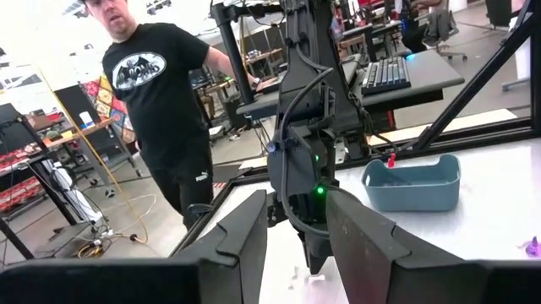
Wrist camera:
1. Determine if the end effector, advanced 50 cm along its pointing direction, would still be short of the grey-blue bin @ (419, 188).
No.
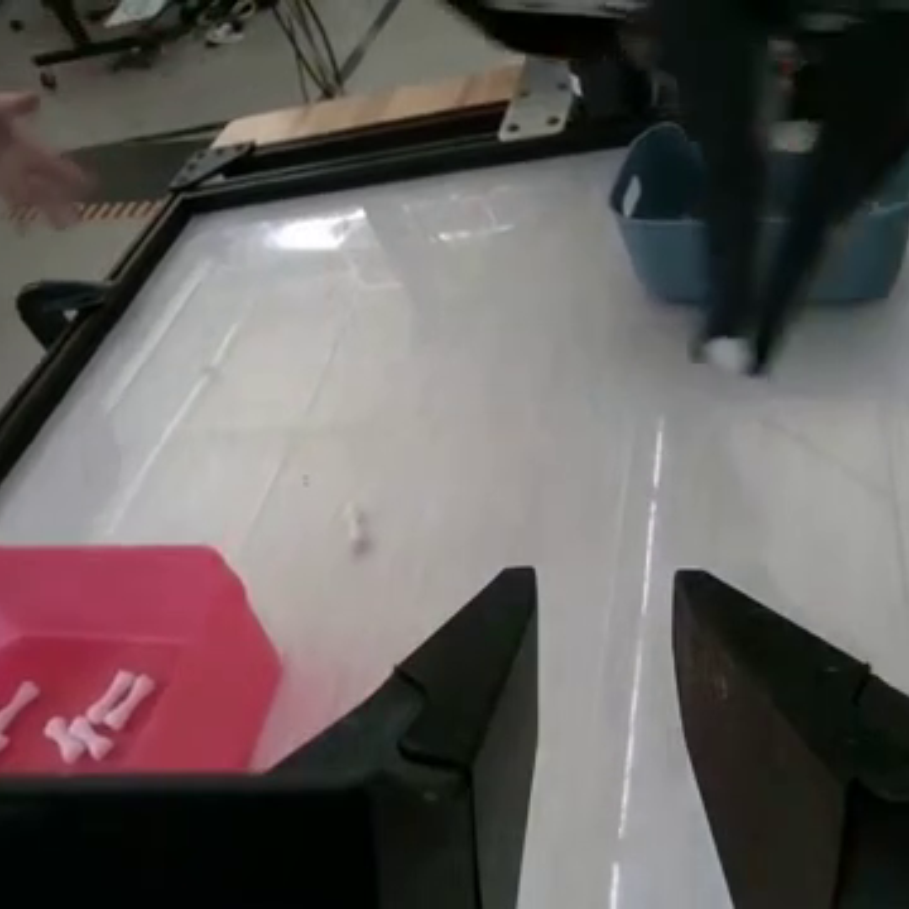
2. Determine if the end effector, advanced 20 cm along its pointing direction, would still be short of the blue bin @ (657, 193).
Yes.
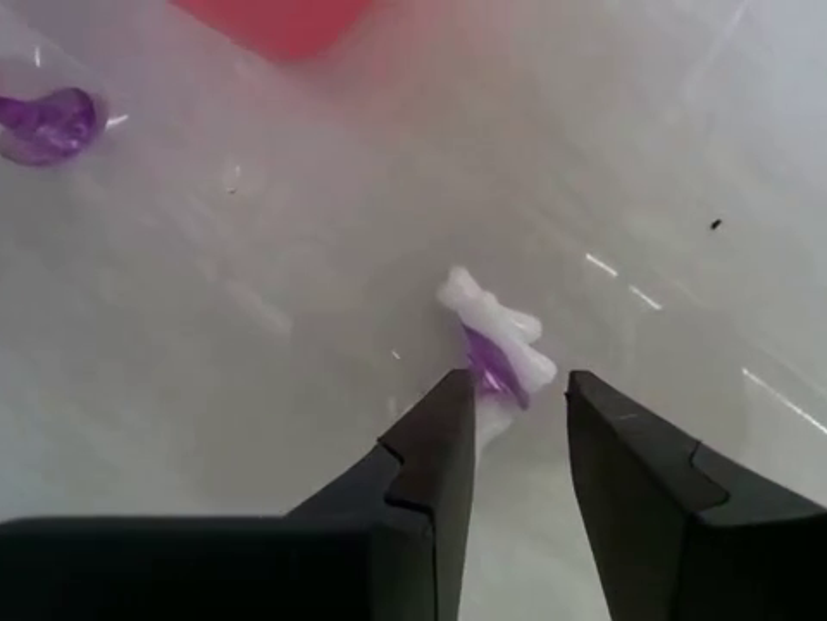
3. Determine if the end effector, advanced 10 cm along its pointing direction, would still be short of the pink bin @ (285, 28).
No.
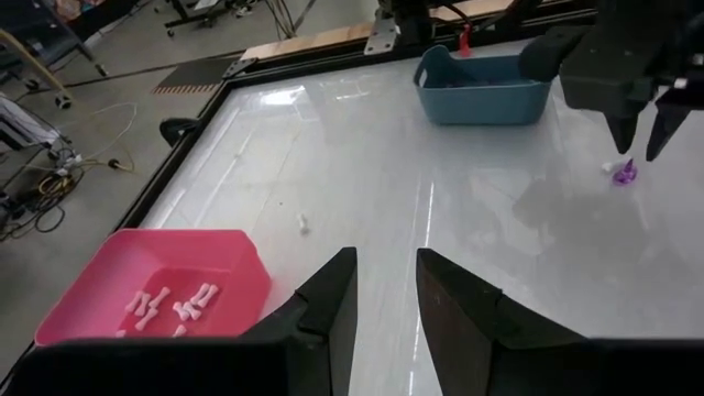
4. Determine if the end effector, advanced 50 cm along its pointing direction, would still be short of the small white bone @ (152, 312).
No.
